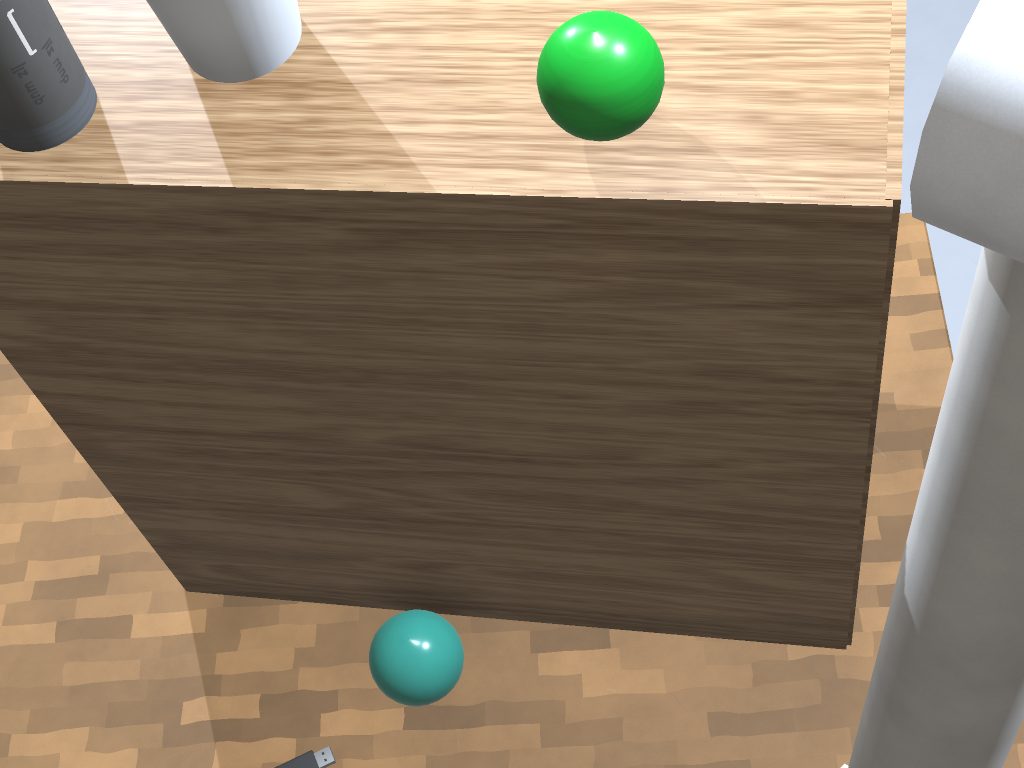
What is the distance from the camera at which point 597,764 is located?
1028mm

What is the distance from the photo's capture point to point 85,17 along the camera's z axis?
781 mm

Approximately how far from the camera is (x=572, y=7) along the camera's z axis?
733 millimetres

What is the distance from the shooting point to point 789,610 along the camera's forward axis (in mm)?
1006

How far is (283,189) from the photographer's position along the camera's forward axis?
0.697 m

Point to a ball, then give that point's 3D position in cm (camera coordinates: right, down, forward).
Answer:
(600,75), at (3.8, -13.1, 63.9)

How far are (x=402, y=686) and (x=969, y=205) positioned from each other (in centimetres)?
68.8

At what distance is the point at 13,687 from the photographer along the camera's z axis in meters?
1.124

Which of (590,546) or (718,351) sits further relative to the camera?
(590,546)

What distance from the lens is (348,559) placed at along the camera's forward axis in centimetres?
104.7

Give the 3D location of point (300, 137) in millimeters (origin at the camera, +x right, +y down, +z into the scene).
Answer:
(-100, -117, 713)

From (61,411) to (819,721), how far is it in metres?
0.539

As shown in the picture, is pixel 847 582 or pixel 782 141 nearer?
pixel 782 141

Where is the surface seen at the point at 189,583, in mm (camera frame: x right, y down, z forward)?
(-243, 150, 1132)

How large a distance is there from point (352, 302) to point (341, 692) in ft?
1.353

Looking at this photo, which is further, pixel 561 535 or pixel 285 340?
pixel 561 535

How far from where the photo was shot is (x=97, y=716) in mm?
1101

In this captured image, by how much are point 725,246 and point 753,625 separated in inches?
16.80
